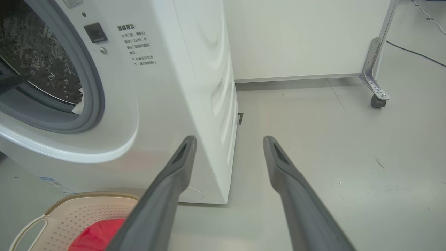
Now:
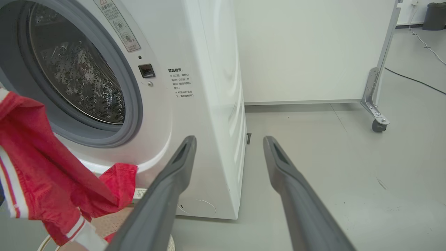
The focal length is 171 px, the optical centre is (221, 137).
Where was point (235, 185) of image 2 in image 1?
[222, 170]
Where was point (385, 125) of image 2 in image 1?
[385, 101]
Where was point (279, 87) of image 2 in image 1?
[273, 61]
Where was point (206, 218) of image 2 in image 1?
[194, 204]
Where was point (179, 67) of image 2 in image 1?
[131, 22]
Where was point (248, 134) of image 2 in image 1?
[240, 113]
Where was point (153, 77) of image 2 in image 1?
[105, 40]
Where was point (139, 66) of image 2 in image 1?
[85, 27]
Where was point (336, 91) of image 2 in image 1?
[334, 64]
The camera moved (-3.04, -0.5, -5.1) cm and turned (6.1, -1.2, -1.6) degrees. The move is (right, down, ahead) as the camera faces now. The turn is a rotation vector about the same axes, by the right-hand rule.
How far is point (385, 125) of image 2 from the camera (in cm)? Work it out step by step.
In image 1: (385, 101)
Lens distortion: too large to triangulate
Depth ≈ 71.8 cm
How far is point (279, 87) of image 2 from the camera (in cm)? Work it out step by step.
In image 1: (273, 61)
Lens distortion: small
Without the rotation = (273, 61) rotated by (-6.1, 1.2, 1.6) degrees = (277, 83)
Disparity in y = 83 − 87 = -4 px, too small to triangulate
Depth ≈ 89.5 cm
